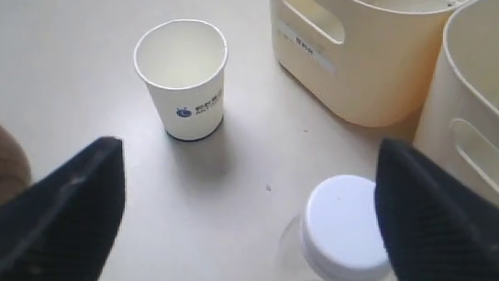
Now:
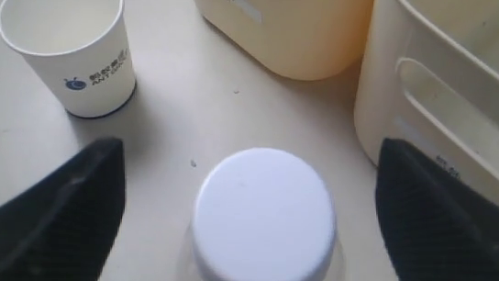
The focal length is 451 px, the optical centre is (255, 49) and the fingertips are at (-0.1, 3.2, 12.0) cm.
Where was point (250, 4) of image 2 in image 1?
[327, 59]
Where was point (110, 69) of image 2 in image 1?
[210, 103]
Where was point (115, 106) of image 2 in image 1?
[206, 133]
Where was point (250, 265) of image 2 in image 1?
[346, 251]
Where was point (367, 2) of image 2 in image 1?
[428, 66]
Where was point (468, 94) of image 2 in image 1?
out of view
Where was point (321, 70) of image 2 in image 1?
[383, 118]
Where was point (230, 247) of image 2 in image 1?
[332, 237]
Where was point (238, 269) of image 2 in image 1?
[337, 252]
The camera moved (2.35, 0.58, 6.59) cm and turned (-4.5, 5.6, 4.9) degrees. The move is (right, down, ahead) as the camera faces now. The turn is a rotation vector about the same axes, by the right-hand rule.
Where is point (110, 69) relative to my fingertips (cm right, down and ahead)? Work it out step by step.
In image 1: (210, 103)
Lens distortion: small
With the camera's turn undone = (210, 103) rotated by (4.5, -5.6, -4.9) degrees = (169, 73)
Disparity in x = 169 − 110 = 59 px
Pixels from centre = 169 − 255 = -86 px
Depth = (focal length × move right − pixels from centre × move ahead) ÷ disparity = (451 × 2.35 − (-86) × 6.59) ÷ 59 = (1059.85 − (-566.74)) ÷ 59 = 1626.59 ÷ 59 = 27.6 cm
Right of the camera = (x − centre x) × depth ÷ focal length = (110 − 255) × 27.6 ÷ 451 = -8.9 cm
Down from the camera = (y − centre y) × depth ÷ focal length = (69 − 49) × 27.6 ÷ 451 = 1.2 cm
Offset = (right, down, depth) − fingertips = (-8.9, 1.2, 27.6) − (-0.1, 3.2, 12.0) = (-8.8, -2.0, 15.6) cm
Between the fingers? no
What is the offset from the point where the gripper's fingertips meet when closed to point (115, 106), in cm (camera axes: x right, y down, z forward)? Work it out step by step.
In image 1: (206, 133)
Lens distortion: small
With the camera's turn undone = (206, 133) rotated by (4.5, -5.6, -4.9) degrees = (168, 104)
Disparity in x = 168 − 115 = 53 px
Pixels from centre = 168 − 255 = -87 px
Depth = (focal length × move right − pixels from centre × move ahead) ÷ disparity = (451 × 2.35 − (-87) × 6.59) ÷ 53 = (1059.85 − (-573.33)) ÷ 53 = 1633.18 ÷ 53 = 30.8 cm
Right of the camera = (x − centre x) × depth ÷ focal length = (115 − 255) × 30.8 ÷ 451 = -9.6 cm
Down from the camera = (y − centre y) × depth ÷ focal length = (106 − 49) × 30.8 ÷ 451 = 3.9 cm
Offset = (right, down, depth) − fingertips = (-9.6, 3.9, 30.8) − (-0.1, 3.2, 12.0) = (-9.5, 0.7, 18.8) cm
Between the fingers? no
